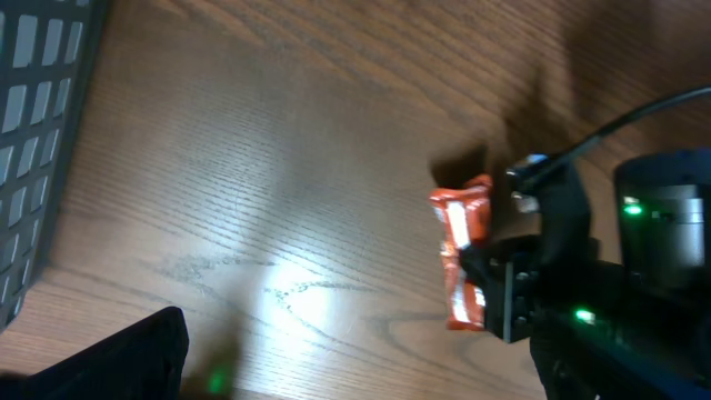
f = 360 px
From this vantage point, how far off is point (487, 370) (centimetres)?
42.3 cm
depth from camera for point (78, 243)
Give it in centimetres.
31.9 cm
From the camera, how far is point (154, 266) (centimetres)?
33.4 cm
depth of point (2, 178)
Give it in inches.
8.0 in
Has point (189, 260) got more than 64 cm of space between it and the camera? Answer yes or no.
no
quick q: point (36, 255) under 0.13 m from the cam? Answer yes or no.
no
